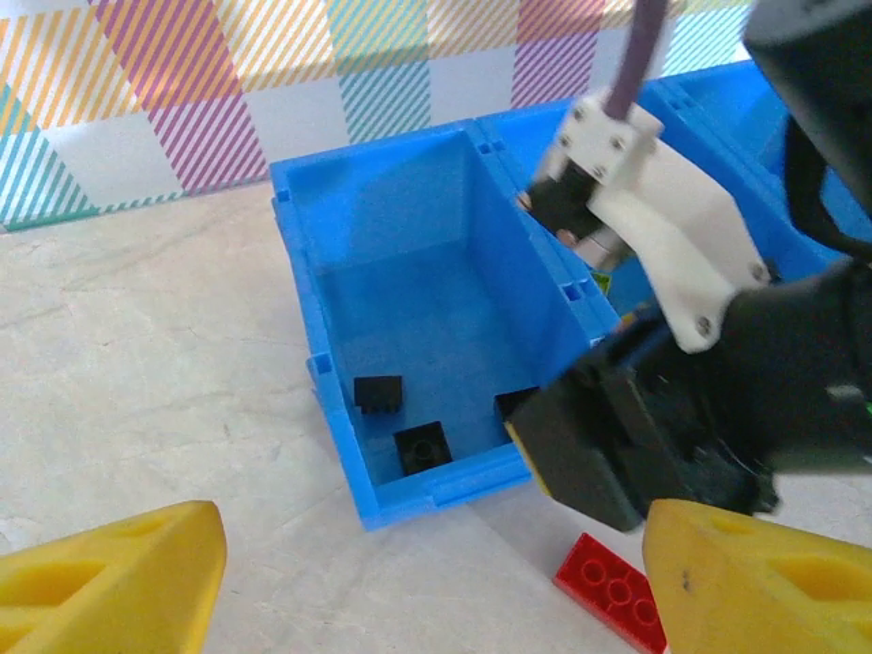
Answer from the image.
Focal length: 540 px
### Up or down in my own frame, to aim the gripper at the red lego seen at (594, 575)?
down

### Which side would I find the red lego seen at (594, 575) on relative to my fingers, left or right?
right

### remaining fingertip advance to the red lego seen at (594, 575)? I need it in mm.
141 mm

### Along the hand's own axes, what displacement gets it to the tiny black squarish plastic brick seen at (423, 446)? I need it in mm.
left by 4 mm, down by 147 mm, forward by 209 mm

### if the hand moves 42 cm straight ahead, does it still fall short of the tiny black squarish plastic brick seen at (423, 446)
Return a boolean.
false

